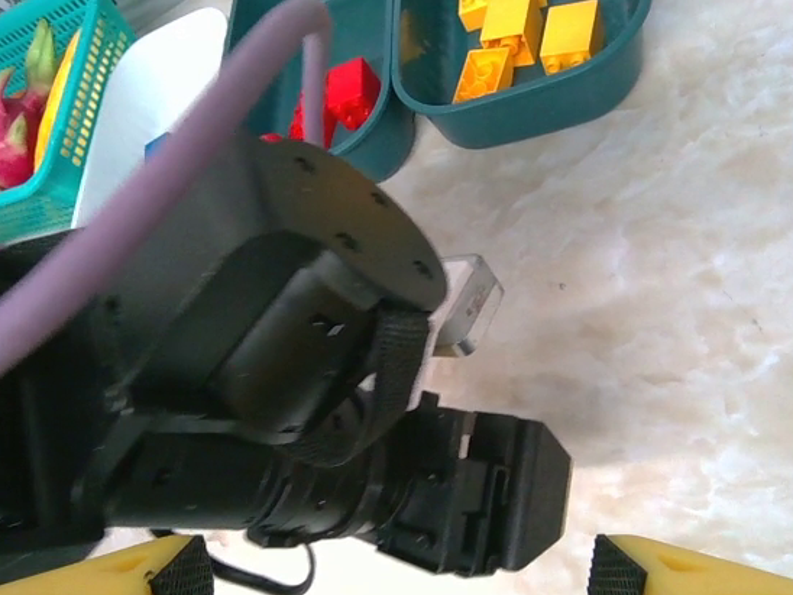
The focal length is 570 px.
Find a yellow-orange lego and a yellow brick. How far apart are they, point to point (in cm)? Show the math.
Yellow-orange lego: at (573, 36), depth: about 36.3 cm
Yellow brick: at (511, 16), depth: about 39.1 cm
Difference in the image plane: about 4.5 cm
Depth difference = 39.1 - 36.3 = 2.8 cm
Distance = sqrt(difference in the image plane^2 + depth difference^2) = sqrt(4.5^2 + 2.8^2) = 5.3 cm
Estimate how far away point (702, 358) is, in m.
0.307
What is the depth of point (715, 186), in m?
0.329
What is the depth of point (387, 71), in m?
0.388
